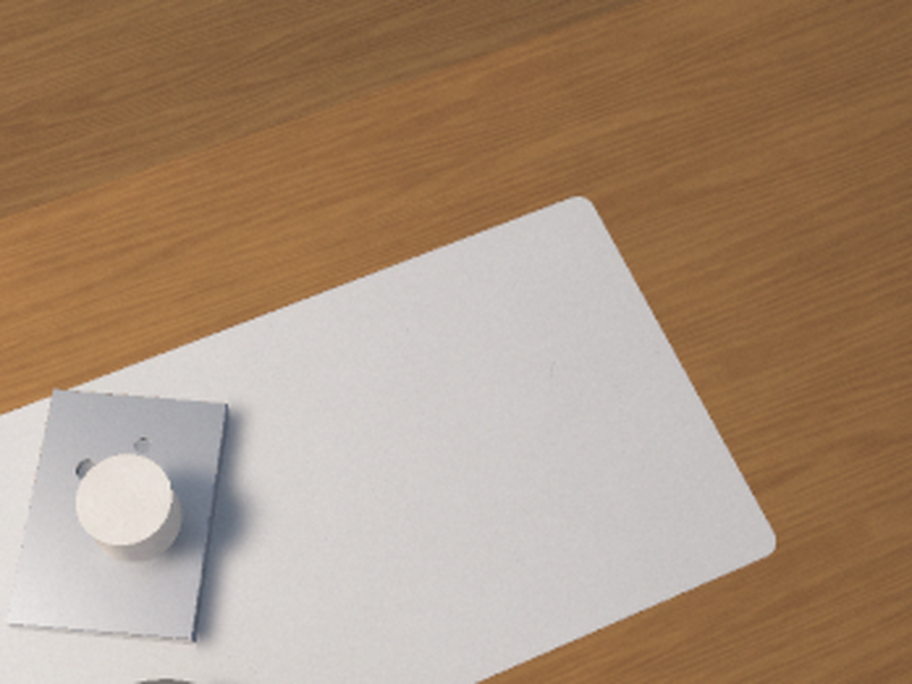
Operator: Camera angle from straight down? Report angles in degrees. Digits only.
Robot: 25
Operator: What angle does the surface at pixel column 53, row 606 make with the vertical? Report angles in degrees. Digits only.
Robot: 90
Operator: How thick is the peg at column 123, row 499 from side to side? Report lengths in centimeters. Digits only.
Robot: 5
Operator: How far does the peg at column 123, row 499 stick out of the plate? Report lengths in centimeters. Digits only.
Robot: 4
